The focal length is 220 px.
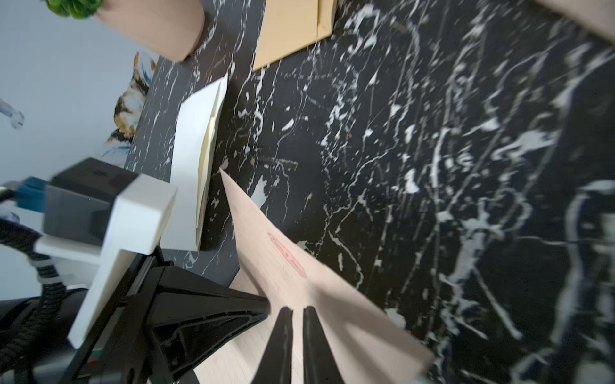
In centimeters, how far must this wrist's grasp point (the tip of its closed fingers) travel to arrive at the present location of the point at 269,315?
8.7

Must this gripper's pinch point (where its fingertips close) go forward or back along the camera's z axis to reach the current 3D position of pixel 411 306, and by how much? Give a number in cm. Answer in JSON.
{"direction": "forward", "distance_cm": 2.6}

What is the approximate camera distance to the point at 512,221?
0.341 feet

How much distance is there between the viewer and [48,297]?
11.7 cm

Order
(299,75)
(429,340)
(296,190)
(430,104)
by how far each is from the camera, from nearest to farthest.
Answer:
(429,340) → (430,104) → (296,190) → (299,75)

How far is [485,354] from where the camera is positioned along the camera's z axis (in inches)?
3.95

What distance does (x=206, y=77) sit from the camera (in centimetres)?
33.1

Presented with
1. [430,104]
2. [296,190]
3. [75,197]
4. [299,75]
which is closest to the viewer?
[75,197]

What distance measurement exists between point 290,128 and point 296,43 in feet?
0.288

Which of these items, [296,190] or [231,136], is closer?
[296,190]

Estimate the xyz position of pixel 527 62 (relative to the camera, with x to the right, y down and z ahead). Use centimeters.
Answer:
(12.0, -6.4, 11.2)

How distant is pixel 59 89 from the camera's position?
1.461 feet

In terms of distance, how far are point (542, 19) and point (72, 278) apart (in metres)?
0.283

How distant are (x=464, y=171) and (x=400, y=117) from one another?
50 mm

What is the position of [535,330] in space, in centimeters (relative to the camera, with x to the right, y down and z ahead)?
(10.3, 5.5, 9.3)

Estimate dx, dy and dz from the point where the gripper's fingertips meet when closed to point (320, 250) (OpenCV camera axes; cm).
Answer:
(1.6, -1.2, 6.5)

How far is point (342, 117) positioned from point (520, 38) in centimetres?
10.3

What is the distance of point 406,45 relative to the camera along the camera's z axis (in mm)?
152

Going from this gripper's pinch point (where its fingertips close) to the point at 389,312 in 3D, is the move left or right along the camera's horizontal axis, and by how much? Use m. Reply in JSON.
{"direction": "right", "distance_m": 0.053}

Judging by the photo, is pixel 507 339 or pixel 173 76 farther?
pixel 173 76

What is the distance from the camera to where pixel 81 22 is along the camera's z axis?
45.0cm

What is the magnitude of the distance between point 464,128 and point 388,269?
8.8 centimetres

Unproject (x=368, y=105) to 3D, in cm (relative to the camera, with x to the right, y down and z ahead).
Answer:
(5.2, -6.2, 16.0)

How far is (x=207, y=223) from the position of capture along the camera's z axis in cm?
25.4

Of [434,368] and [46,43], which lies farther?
[46,43]

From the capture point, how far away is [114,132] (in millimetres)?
523
